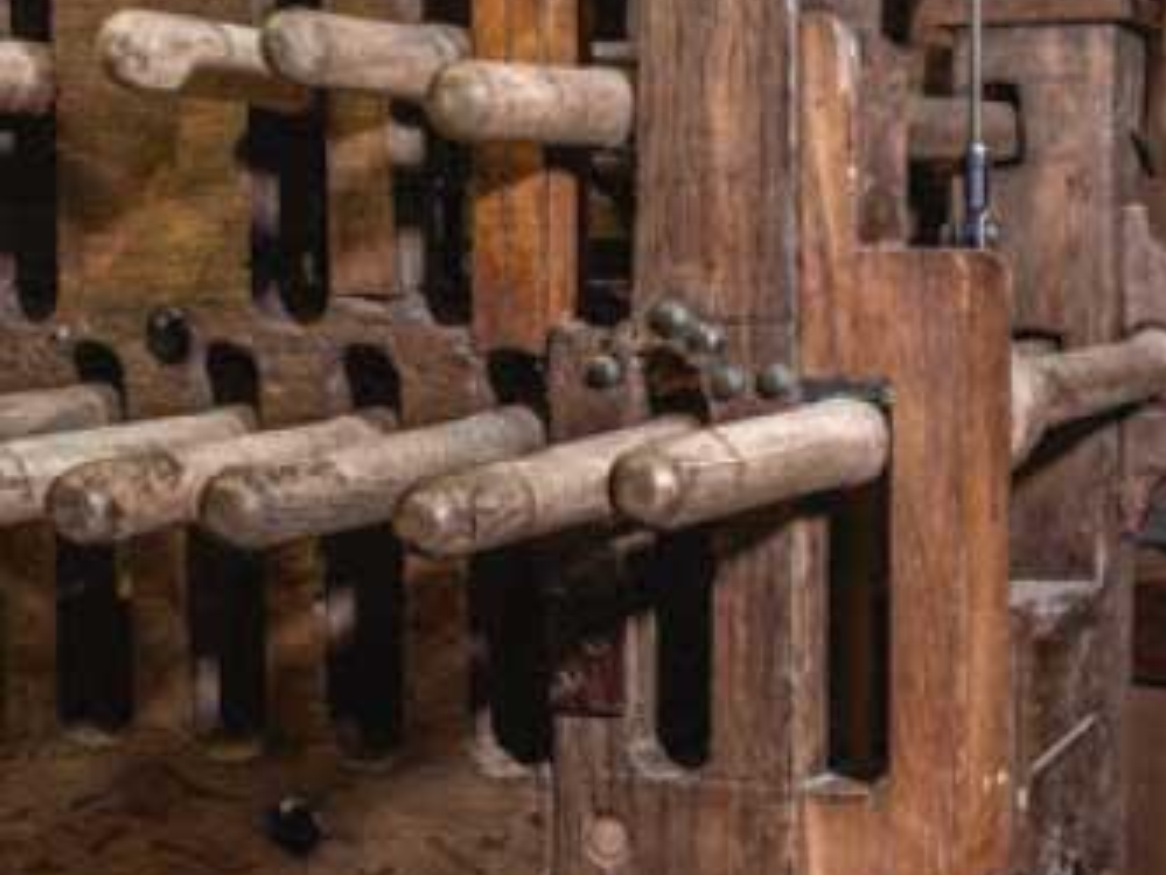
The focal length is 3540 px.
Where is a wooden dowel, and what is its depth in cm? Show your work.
Location: (358, 481)
Endpoints: (204, 526), (537, 425)
Size in the image = √((537 - 204)² + (526 - 425)²) = 348 px
True size ≈ 9.8 cm
Depth = focal length × true size / size in the image = 3540 × 9.8 / 348 = 99.7 cm
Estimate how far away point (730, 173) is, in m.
1.128
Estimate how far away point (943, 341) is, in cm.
111.9
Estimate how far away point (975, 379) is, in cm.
111.9
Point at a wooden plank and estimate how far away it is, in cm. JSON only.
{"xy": [519, 169], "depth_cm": 115.7}
